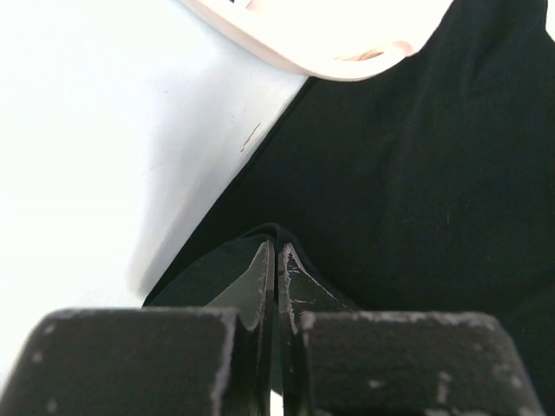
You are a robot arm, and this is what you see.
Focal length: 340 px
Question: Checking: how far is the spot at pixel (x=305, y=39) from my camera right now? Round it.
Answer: 20cm.

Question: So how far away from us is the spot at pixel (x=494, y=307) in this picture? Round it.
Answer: 31cm.

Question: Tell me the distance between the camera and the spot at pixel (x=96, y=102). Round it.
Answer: 22cm.

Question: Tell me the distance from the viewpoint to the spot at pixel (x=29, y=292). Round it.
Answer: 22cm.

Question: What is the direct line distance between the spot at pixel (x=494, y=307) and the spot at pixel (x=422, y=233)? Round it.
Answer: 11cm.

